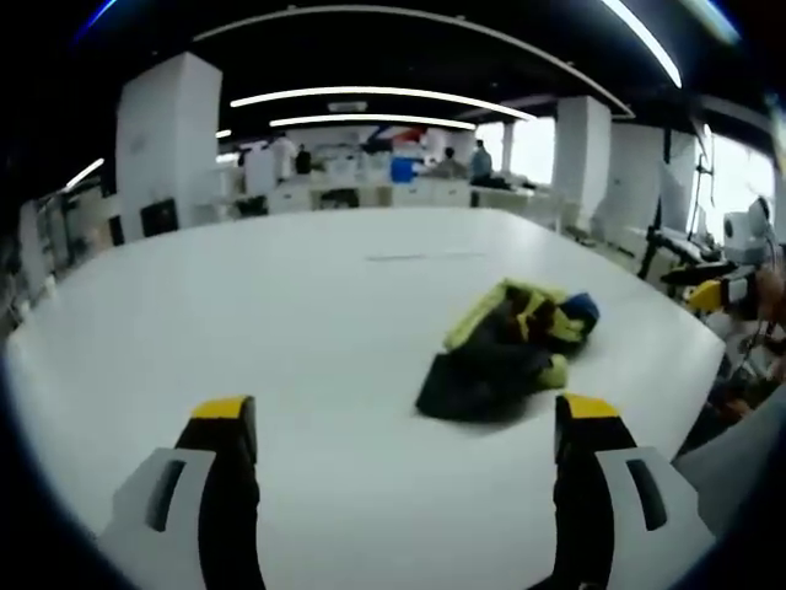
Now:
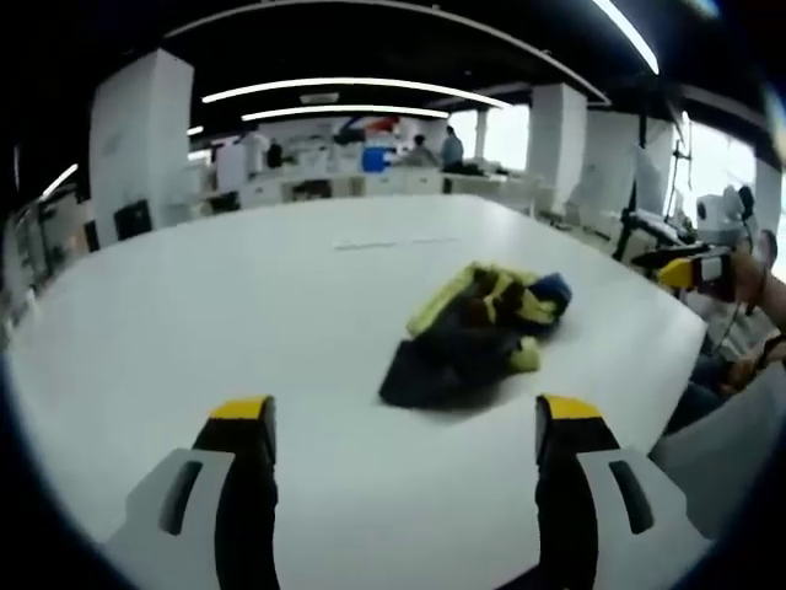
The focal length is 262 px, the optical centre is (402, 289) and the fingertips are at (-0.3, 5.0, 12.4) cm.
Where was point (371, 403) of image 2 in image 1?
[406, 414]
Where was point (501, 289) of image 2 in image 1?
[534, 307]
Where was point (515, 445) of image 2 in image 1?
[540, 458]
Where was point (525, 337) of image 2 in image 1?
[555, 354]
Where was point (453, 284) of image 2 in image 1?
[487, 301]
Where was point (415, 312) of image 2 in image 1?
[452, 327]
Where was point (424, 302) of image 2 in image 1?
[460, 318]
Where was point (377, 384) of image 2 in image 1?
[414, 396]
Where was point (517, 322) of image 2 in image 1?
[548, 340]
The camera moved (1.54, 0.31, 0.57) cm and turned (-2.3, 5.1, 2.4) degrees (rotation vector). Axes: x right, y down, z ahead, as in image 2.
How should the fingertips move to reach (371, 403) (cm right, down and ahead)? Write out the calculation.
Match in image 1: (406, 414)
Lens distortion: too large to triangulate
Depth: about 21.3 cm
Right of the camera: about -2.7 cm
Down from the camera: about 10.0 cm
Offset = (right, down, depth) - fingertips = (-2.7, 10.0, 21.3) - (-0.3, 5.0, 12.4) = (-2.4, 5.0, 8.9) cm
Between the fingers? no
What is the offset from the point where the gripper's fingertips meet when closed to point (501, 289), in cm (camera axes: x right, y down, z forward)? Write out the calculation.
Match in image 1: (534, 307)
Lens distortion: small
Corrected for the turn = (534, 307) rotated by (2.3, -5.1, -2.4) degrees = (506, 291)
Shift in x = 506 - 501 = 5 px, too small to triangulate
Depth: about 28.6 cm
Right of the camera: about 11.4 cm
Down from the camera: about 0.0 cm
Offset = (right, down, depth) - fingertips = (11.4, 0.0, 28.6) - (-0.3, 5.0, 12.4) = (11.7, -5.0, 16.2) cm
Between the fingers? no
